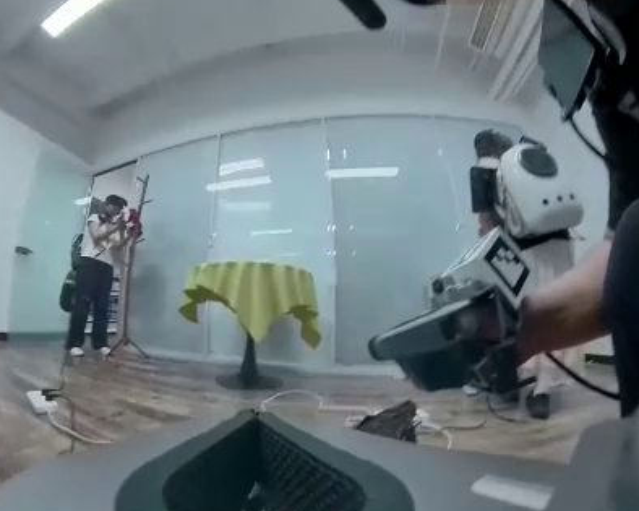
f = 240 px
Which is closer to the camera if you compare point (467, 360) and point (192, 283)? Point (467, 360).
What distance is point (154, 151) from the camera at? ~256 cm.
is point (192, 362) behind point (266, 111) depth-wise No.
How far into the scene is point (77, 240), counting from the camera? ~166 cm.
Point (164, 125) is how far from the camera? ~264 cm.
